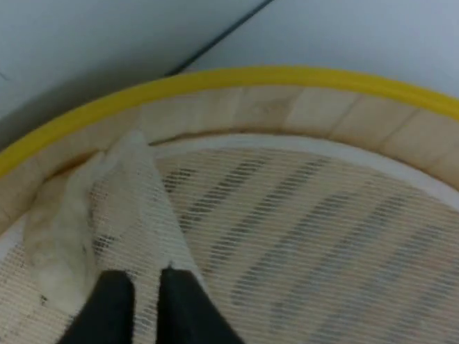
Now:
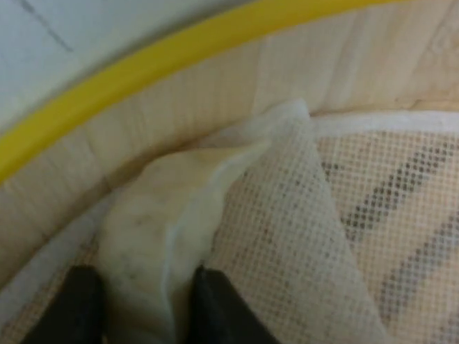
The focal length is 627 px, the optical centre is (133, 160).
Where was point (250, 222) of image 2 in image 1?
[121, 200]
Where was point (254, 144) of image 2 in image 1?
[126, 152]
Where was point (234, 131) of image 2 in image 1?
[114, 143]
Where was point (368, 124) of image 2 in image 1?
[198, 139]
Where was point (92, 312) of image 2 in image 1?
on the gripper
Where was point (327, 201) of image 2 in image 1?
[169, 188]
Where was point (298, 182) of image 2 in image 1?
[152, 176]
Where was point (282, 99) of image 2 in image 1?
[145, 123]
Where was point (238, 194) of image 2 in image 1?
[115, 183]
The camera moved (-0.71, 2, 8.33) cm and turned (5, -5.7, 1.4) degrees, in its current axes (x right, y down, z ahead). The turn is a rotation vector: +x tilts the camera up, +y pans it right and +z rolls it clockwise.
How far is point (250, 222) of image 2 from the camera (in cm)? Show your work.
Match in image 1: (121, 200)
Lens distortion: small
Corrected for the turn = (121, 200) rotated by (-5, 5.7, -1.4) degrees = (185, 255)
Parallax in x = 185 − 250 = -65 px
Pixels from centre = 185 − 133 = 52 px
Depth = (focal length × move right − pixels from centre × move ahead) ÷ parallax = (627 × (-0.71) − 52 × 8.33) ÷ (-65) = (-445.17 − 433.16) ÷ (-65) = -878.33 ÷ (-65) = 13.5 cm
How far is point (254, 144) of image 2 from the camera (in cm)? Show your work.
Match in image 1: (126, 152)
Lens distortion: small
Corrected for the turn = (126, 152) rotated by (-5, 5.7, -1.4) degrees = (189, 206)
Parallax in x = 189 − 254 = -65 px
Pixels from centre = 189 − 133 = 56 px
Depth = (focal length × move right − pixels from centre × move ahead) ÷ parallax = (627 × (-0.71) − 56 × 8.33) ÷ (-65) = (-445.17 − 466.48) ÷ (-65) = -911.65 ÷ (-65) = 14.0 cm
